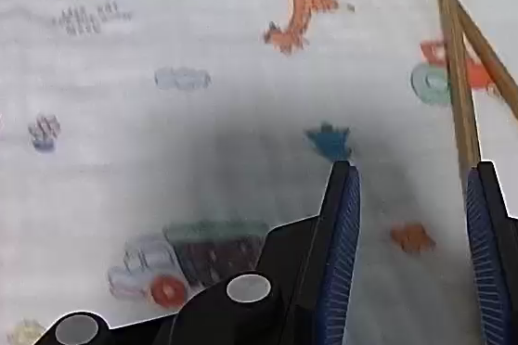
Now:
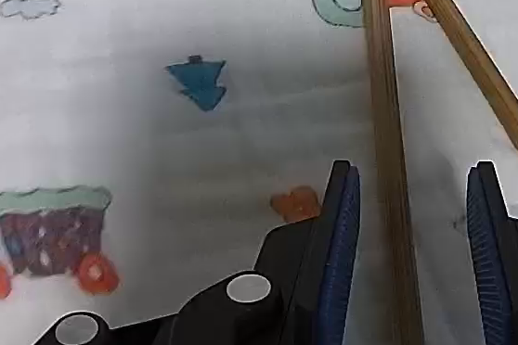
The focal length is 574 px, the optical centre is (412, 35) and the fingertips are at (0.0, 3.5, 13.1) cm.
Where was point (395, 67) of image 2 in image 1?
[478, 136]
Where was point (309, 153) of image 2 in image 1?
[416, 201]
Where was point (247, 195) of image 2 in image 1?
[373, 229]
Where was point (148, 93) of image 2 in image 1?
[291, 152]
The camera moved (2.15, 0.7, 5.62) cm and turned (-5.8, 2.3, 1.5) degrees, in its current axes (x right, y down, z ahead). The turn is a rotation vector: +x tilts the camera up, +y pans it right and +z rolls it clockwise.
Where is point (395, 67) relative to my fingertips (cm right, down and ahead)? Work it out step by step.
Match in image 1: (478, 136)
Lens distortion: small
Corrected for the turn = (478, 136) rotated by (5.8, -2.3, -1.5) degrees = (456, 75)
Shift in x = 456 - 395 = 61 px
Pixels from centre = 456 - 412 = 44 px
Depth = (focal length * move right - pixels from centre * move ahead) / shift = (574 * 2.15 - 44 * 5.62) / 61 = (1234.1 - 247.28) / 61 = 986.82 / 61 = 16.2 cm
Right of the camera = (x - centre x) * depth / focal length = (395 - 412) * 16.2 / 574 = -0.5 cm
Down from the camera = (y - centre y) * depth / focal length = (67 - 35) * 16.2 / 574 = 0.9 cm
From the fingertips = (right, down, depth) - fingertips = (-0.5, 0.9, 16.2) - (0.0, 3.5, 13.1) = (-0.5, -2.6, 3.1) cm
Between the fingers? no
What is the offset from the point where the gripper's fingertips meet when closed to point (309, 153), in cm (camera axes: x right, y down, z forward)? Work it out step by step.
Match in image 1: (416, 201)
Lens distortion: small
Corrected for the turn = (416, 201) rotated by (5.8, -2.3, -1.5) degrees = (397, 140)
Shift in x = 397 - 309 = 88 px
Pixels from centre = 397 - 412 = -15 px
Depth = (focal length * move right - pixels from centre * move ahead) / shift = (574 * 2.15 - (-15) * 5.62) / 88 = (1234.1 - (-84.3)) / 88 = 1318.4 / 88 = 15.0 cm
Right of the camera = (x - centre x) * depth / focal length = (309 - 412) * 15.0 / 574 = -2.7 cm
Down from the camera = (y - centre y) * depth / focal length = (153 - 35) * 15.0 / 574 = 3.1 cm
From the fingertips = (right, down, depth) - fingertips = (-2.7, 3.1, 15.0) - (0.0, 3.5, 13.1) = (-2.7, -0.4, 1.9) cm
Between the fingers? no
